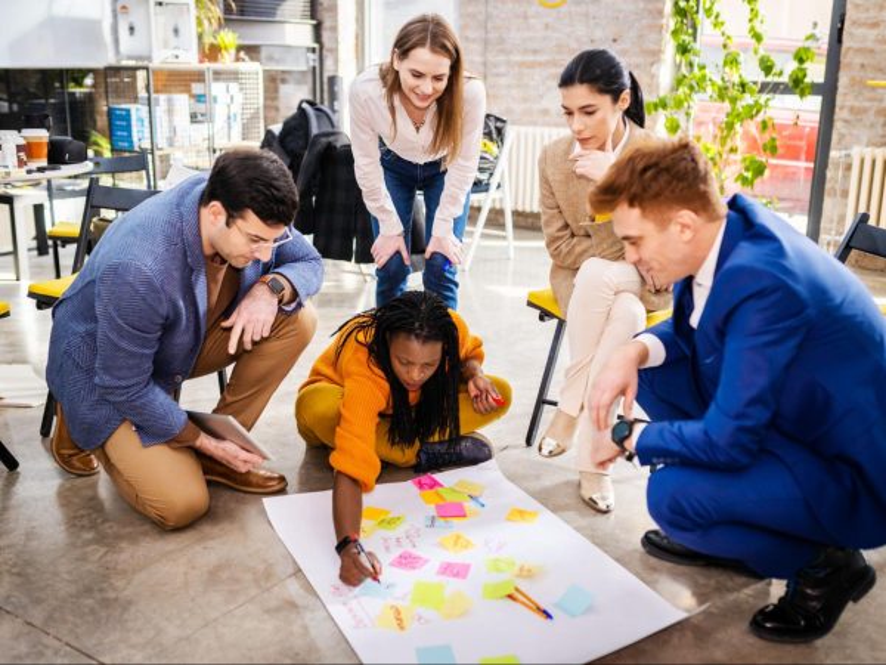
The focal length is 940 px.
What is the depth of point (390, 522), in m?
2.24
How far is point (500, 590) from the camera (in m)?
1.96
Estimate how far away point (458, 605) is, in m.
1.90
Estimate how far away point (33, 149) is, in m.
4.24
